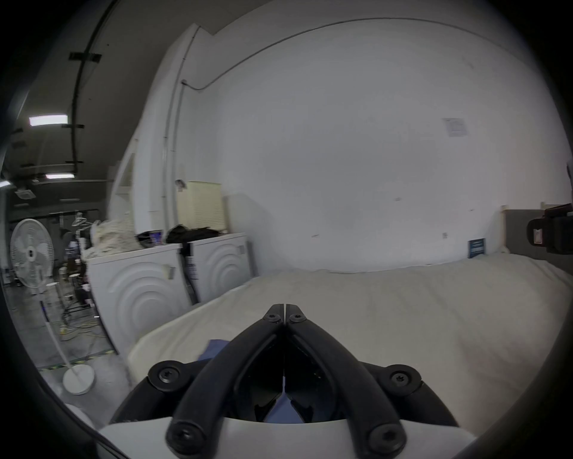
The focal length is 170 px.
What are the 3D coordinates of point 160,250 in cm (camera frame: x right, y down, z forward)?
(-69.1, 11.0, 76.1)

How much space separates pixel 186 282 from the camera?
3.101 feet

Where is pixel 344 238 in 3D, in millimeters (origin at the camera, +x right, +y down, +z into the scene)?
(423, 57, 1195)

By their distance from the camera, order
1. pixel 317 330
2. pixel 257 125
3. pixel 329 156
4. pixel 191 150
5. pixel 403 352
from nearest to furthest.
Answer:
1. pixel 317 330
2. pixel 403 352
3. pixel 329 156
4. pixel 257 125
5. pixel 191 150

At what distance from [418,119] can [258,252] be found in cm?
177.1

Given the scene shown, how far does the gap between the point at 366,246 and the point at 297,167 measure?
2.664 feet

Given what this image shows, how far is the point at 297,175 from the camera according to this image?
1.323 m

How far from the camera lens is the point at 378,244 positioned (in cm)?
108.2

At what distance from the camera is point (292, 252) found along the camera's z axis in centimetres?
140.2

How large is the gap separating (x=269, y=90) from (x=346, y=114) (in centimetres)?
86.8

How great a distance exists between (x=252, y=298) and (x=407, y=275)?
881 mm

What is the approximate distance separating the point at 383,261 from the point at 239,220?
1.321 m

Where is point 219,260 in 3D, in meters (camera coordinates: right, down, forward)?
(-0.482, 0.214, 1.141)

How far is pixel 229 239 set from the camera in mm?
1272

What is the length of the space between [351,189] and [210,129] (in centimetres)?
185.4

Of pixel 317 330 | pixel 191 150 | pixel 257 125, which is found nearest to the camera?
pixel 317 330

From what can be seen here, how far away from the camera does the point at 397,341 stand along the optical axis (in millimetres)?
350

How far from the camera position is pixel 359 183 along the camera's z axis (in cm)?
111.0

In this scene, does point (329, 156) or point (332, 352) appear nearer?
point (332, 352)

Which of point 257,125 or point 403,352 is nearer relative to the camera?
point 403,352

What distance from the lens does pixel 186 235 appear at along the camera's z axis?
3.323 ft

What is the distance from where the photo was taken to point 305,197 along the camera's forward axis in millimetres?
1308

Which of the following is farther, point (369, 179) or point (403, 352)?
point (369, 179)
